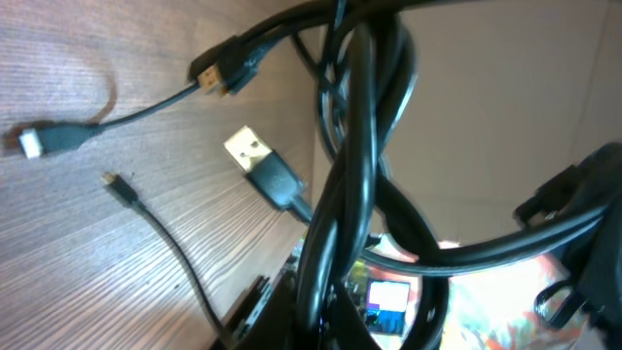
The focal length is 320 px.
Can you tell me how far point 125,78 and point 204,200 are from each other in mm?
180

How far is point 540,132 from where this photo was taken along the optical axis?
77.6cm

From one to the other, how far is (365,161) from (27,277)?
0.815ft

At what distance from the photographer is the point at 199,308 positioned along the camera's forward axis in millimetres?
419

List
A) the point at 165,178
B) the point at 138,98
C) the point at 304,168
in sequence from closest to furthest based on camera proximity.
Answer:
the point at 138,98, the point at 165,178, the point at 304,168

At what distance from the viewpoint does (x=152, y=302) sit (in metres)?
0.326

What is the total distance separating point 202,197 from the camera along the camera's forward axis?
0.395 m

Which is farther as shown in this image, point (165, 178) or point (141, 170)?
point (165, 178)

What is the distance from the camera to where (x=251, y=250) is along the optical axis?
1.861ft

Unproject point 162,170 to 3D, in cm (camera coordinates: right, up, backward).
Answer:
(-15.1, 0.5, -32.0)

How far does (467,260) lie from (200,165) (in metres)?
0.338

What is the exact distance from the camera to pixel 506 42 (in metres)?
0.745

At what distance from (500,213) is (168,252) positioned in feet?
2.758

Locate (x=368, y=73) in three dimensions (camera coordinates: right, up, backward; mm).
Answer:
(15, 26, -81)

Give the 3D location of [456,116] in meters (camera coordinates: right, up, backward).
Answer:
(0.375, 0.151, -0.812)

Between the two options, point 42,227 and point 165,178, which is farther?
point 165,178

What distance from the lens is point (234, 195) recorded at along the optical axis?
0.476m

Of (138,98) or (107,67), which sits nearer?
(107,67)

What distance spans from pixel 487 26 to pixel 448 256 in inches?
32.99

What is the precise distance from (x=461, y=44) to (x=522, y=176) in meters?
0.374

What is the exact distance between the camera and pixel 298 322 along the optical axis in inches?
3.01

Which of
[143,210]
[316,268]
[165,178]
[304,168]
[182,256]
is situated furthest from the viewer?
[304,168]

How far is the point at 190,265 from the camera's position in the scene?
384mm
